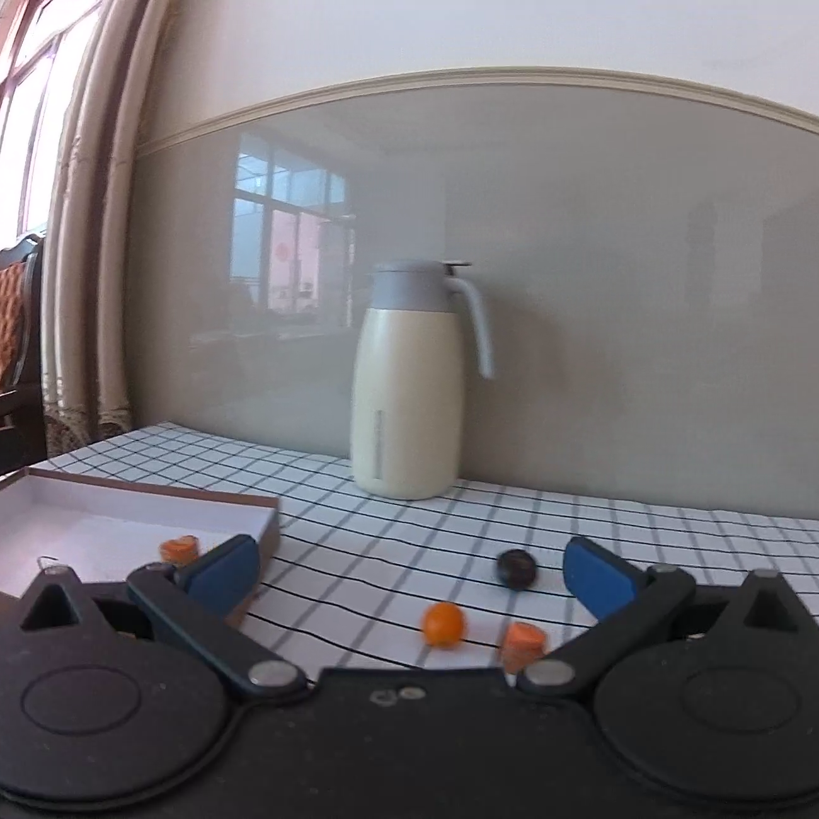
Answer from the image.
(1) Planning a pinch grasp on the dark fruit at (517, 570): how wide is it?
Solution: Approx. 3.4 centimetres
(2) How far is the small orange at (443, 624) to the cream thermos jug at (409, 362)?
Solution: Approx. 29.3 centimetres
